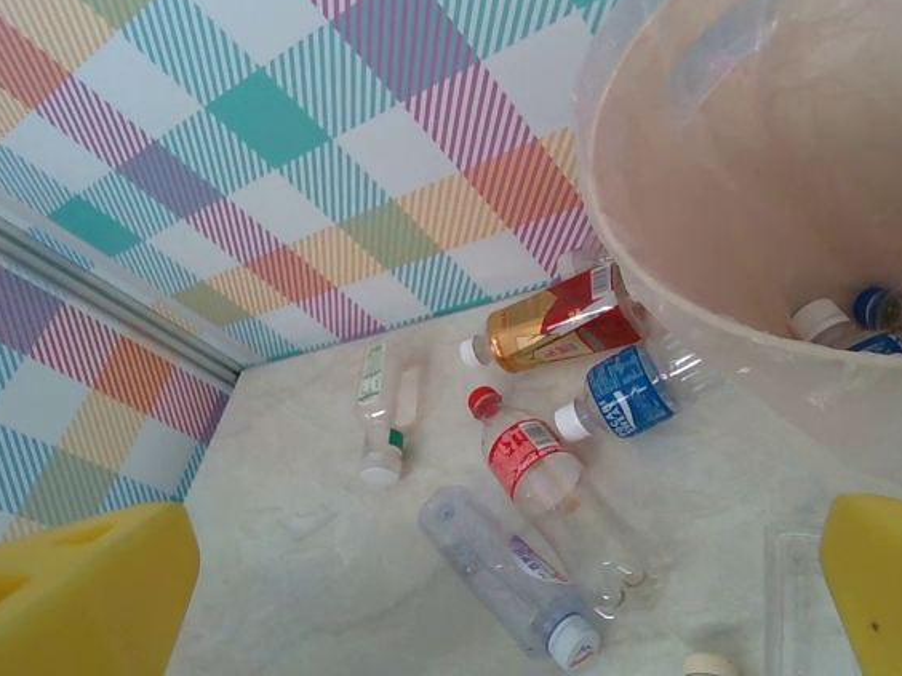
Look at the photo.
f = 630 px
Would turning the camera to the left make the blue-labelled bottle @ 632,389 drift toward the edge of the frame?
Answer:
yes
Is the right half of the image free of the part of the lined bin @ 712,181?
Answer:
no
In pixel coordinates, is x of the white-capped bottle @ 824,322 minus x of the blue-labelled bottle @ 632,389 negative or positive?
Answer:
positive
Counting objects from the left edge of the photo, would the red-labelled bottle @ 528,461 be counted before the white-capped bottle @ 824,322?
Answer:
yes
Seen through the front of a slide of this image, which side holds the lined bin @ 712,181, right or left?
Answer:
right
